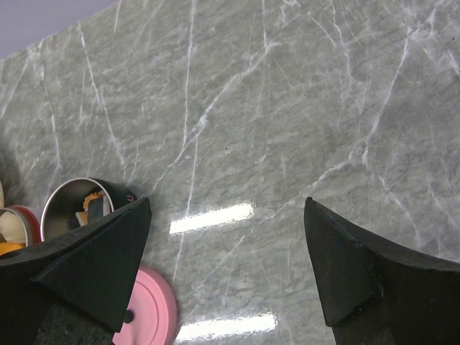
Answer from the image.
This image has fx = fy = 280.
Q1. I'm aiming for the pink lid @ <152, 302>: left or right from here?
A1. Left, no doubt.

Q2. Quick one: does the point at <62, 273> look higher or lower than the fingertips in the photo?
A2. In the photo, the point at <62, 273> appears lower than the fingertips.

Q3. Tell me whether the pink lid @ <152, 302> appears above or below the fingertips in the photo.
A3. The pink lid @ <152, 302> appears below the fingertips in the photo.

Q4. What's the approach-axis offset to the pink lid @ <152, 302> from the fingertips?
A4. 18mm.

